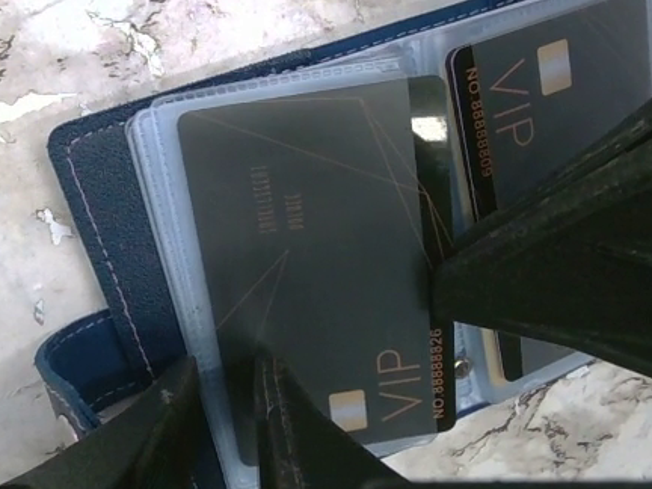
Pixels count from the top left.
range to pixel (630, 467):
0.208 m
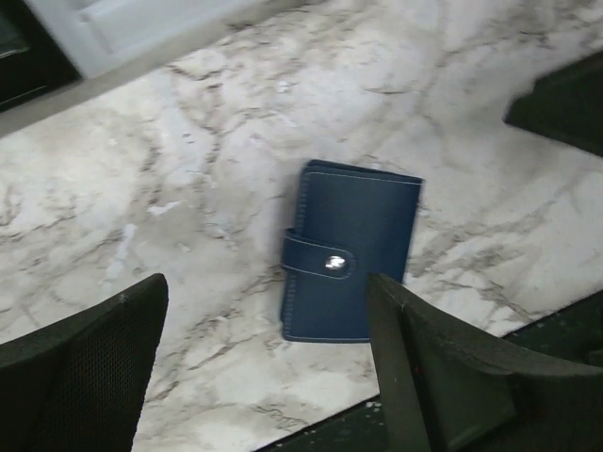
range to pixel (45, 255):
0.222 m
